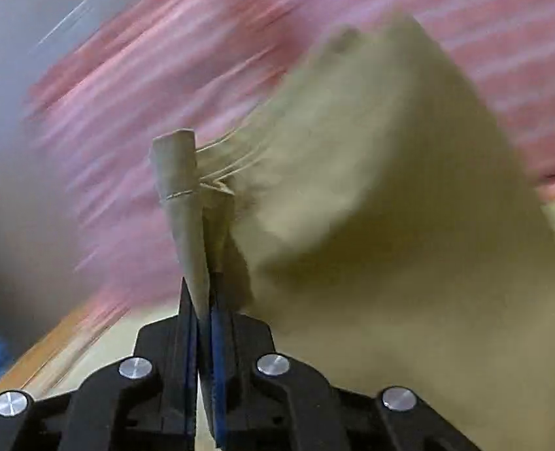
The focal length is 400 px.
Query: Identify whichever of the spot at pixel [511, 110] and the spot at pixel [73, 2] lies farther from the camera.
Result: The spot at pixel [73, 2]
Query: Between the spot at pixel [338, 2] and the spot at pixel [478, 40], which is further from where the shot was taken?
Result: The spot at pixel [338, 2]
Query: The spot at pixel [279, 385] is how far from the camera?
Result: 2.9 inches
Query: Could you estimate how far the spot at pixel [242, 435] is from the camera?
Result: 2.7 inches
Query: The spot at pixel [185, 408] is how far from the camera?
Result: 2.9 inches
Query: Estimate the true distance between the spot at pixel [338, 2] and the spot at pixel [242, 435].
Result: 17.2 inches
